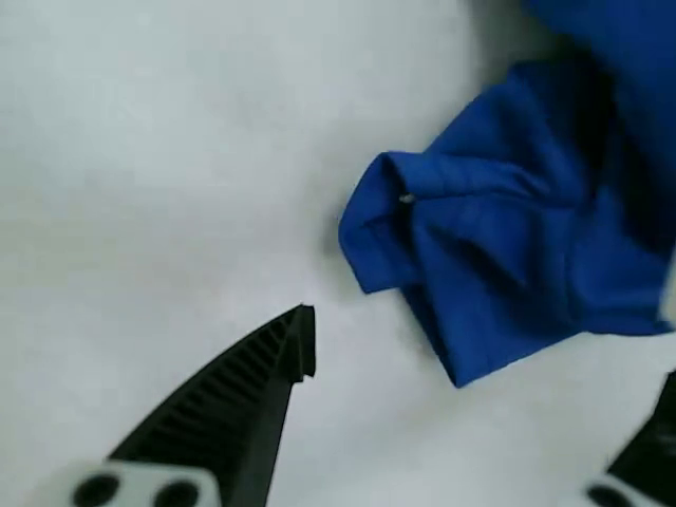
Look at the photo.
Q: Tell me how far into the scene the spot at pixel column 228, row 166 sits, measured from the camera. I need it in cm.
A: 15.9 cm
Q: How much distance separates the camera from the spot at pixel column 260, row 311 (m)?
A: 0.175 m
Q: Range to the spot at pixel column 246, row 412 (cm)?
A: 9.3 cm
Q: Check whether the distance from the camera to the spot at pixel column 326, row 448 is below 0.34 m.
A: yes
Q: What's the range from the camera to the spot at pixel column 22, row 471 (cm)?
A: 19.8 cm
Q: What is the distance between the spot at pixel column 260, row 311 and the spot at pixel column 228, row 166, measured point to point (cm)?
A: 5.3 cm
